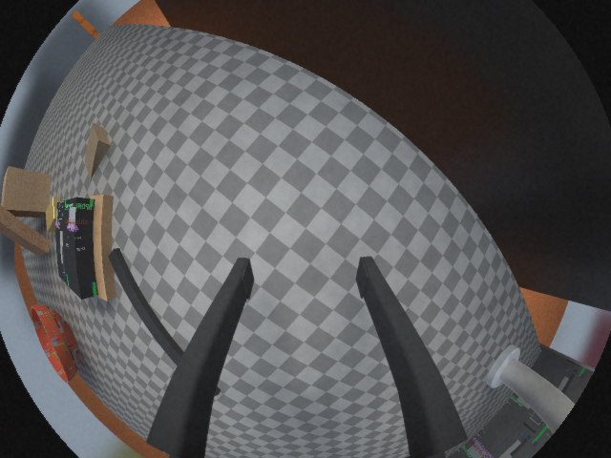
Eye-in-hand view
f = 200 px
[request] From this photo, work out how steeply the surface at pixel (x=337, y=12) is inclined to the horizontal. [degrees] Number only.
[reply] 90
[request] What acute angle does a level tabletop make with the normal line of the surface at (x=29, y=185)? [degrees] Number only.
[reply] 0
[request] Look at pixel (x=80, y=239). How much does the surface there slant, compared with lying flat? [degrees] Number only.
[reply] 81
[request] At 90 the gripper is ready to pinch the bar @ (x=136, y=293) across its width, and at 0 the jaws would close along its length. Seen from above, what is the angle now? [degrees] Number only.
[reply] 55
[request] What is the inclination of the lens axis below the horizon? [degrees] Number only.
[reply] 88
